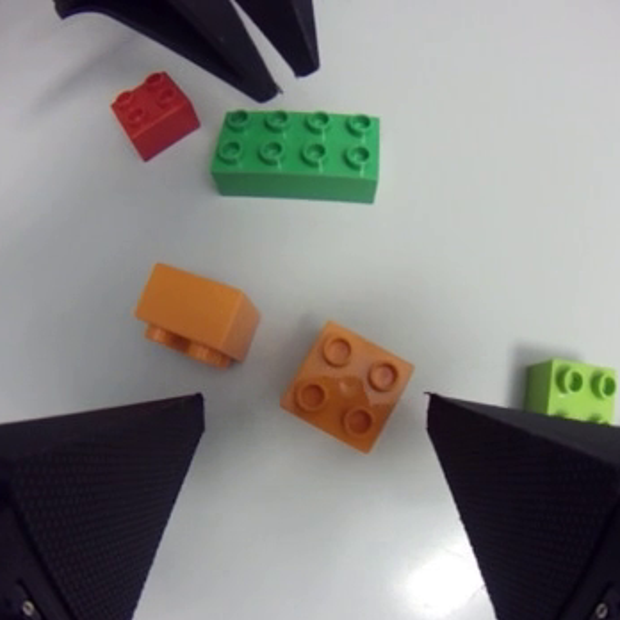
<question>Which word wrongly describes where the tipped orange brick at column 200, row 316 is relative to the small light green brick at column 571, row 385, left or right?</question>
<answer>right</answer>
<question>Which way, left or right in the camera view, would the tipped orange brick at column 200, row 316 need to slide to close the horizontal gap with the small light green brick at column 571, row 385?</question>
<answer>right</answer>
